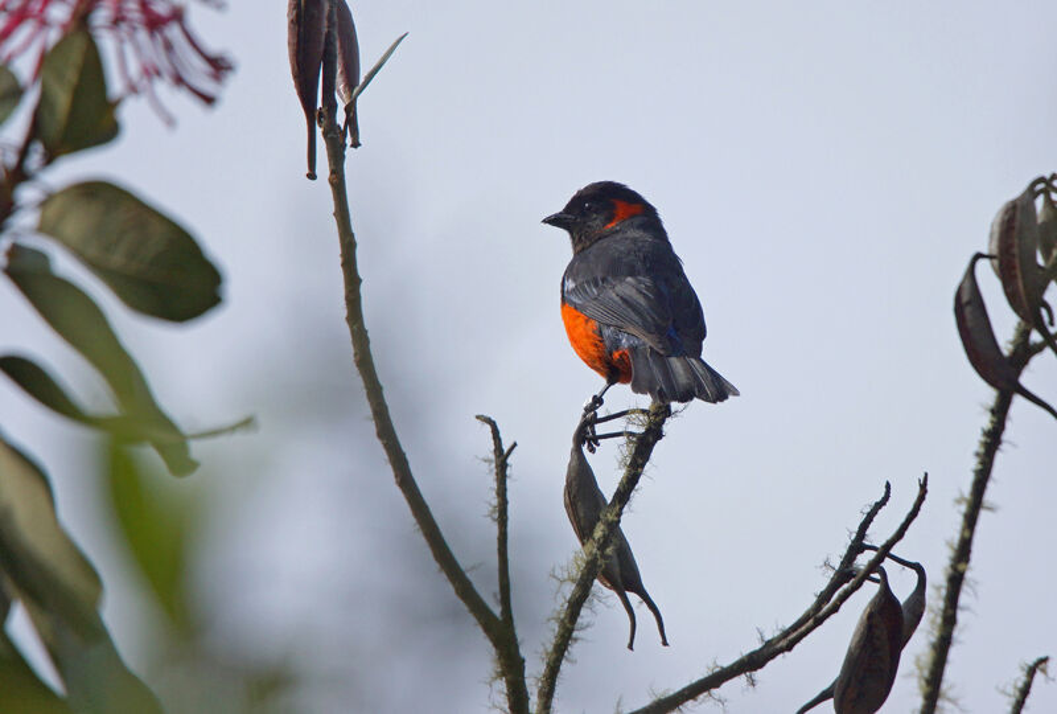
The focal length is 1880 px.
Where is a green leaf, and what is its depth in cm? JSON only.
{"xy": [152, 529], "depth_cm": 64.1}
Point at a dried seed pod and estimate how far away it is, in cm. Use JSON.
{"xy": [619, 552], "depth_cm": 96.9}
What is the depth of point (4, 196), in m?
0.698
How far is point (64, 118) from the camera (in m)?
0.696
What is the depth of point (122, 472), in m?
0.641
